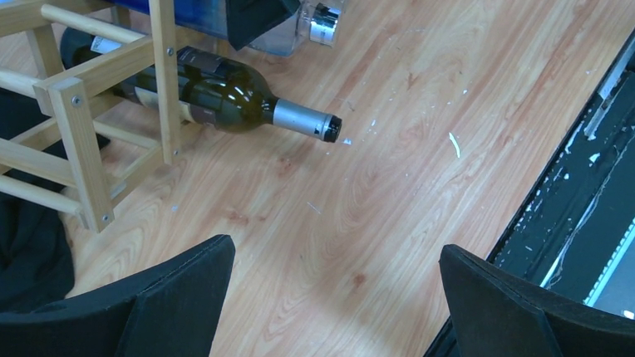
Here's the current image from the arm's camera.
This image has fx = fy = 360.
Which is it for the bottle seen at (228, 101) to reach the wine rack seen at (70, 95): farther from the camera, or closer to it?
Answer: closer
Horizontally in the photo, is the path from the bottle seen at (228, 101) to the wine rack seen at (70, 95) to the right or to the left?
Answer: left
